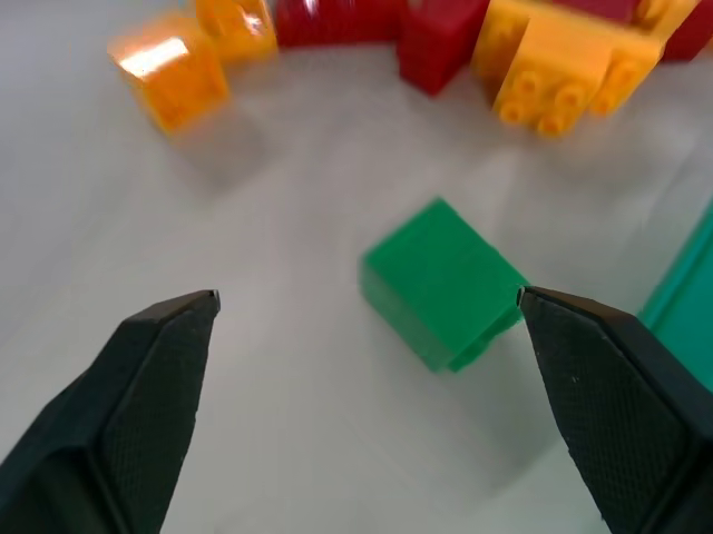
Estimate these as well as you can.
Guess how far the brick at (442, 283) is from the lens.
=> 12.4 cm
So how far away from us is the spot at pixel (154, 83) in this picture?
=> 15.5 cm
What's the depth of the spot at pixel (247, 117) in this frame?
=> 18.1 cm
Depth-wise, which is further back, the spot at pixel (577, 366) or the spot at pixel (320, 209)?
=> the spot at pixel (320, 209)
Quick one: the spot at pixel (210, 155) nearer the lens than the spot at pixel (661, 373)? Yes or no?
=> no
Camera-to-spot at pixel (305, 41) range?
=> 19.1 cm
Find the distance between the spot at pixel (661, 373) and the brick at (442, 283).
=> 6.5 cm
